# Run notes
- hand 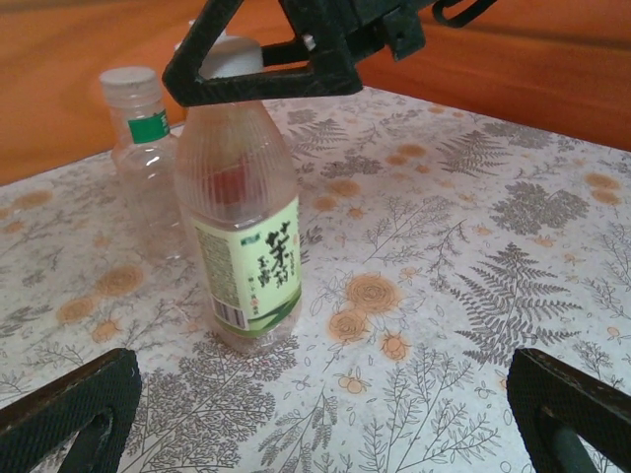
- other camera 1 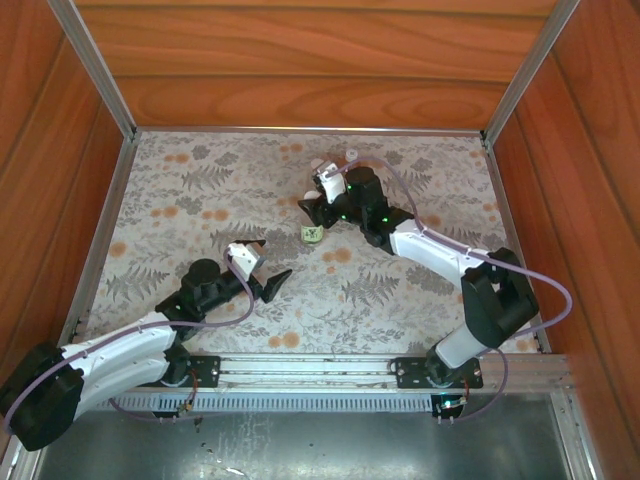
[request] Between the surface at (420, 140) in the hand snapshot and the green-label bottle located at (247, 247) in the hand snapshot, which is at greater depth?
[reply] surface at (420, 140) in the hand snapshot
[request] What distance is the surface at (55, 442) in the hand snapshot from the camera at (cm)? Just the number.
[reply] 6.7
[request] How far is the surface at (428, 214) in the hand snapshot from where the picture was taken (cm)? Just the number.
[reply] 41.9
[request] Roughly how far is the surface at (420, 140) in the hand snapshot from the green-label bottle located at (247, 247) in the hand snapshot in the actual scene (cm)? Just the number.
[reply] 43.2
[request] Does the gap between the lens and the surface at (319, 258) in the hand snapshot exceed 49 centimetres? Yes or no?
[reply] no
